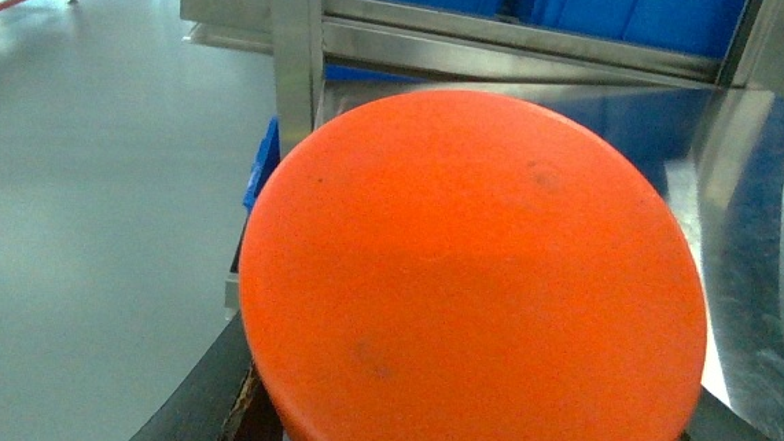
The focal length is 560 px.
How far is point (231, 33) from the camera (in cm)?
76.3
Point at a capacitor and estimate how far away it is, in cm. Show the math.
Pixel: (471, 296)
Endpoints: (239, 287), (702, 287)
Apparent span = 702 - 239 = 463 px
True span ~ 5.4 cm
Depth = focal length * true span / apparent span = 560 * 5.4 / 463 = 6.5 cm
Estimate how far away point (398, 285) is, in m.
0.06
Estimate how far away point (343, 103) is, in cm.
67.1
